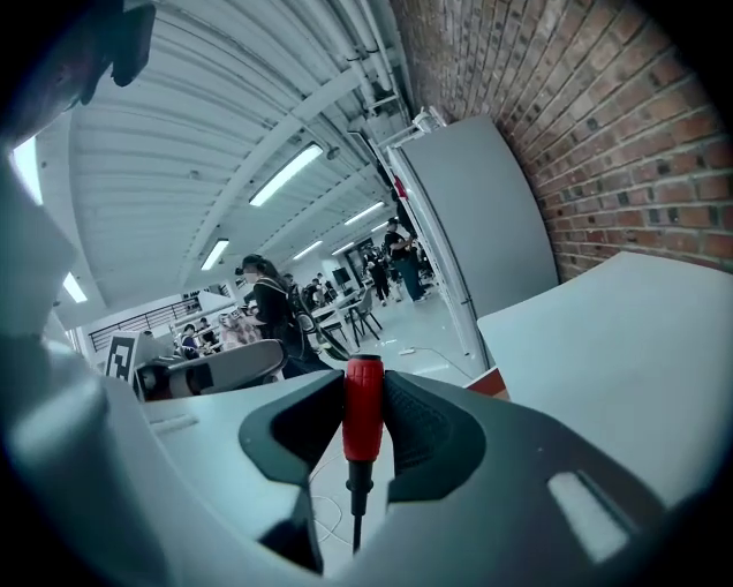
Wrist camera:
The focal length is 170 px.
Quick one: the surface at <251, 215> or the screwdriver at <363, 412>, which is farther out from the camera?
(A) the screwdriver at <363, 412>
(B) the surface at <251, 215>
B
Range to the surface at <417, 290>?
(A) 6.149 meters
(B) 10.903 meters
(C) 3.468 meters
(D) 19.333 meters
C
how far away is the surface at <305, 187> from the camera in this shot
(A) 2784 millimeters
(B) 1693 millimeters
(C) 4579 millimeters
A
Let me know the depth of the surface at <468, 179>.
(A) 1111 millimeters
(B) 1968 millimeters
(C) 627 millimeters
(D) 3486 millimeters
C
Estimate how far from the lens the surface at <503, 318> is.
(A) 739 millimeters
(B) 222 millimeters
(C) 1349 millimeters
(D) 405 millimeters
D
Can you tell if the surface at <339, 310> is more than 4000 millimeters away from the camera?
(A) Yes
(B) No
B
